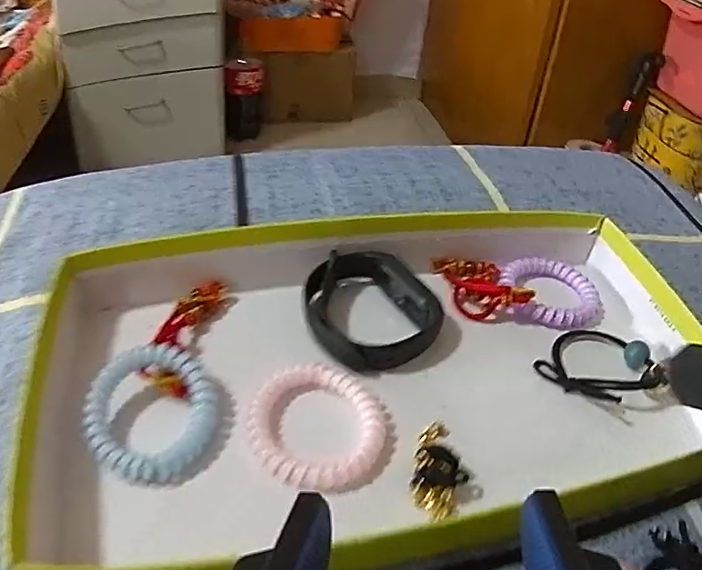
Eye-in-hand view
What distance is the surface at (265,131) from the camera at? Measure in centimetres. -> Around 156.0 centimetres.
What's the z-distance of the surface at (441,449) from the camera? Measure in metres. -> I'd estimate 0.185 metres.
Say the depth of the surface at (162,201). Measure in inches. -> Its depth is about 12.7 inches.
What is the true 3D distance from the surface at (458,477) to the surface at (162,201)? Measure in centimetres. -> Best guess: 23.9 centimetres.
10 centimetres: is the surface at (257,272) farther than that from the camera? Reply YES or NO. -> YES
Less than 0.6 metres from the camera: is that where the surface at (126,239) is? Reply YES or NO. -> YES
